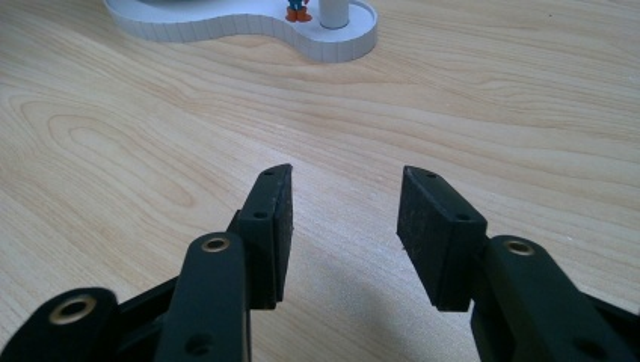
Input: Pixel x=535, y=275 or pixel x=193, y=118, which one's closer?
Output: pixel x=535, y=275
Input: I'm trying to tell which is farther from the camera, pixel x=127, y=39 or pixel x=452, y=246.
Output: pixel x=127, y=39
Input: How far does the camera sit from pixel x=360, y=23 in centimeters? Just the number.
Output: 22.0
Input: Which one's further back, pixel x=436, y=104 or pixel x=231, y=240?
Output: pixel x=436, y=104
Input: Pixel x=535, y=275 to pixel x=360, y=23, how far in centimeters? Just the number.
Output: 20.2
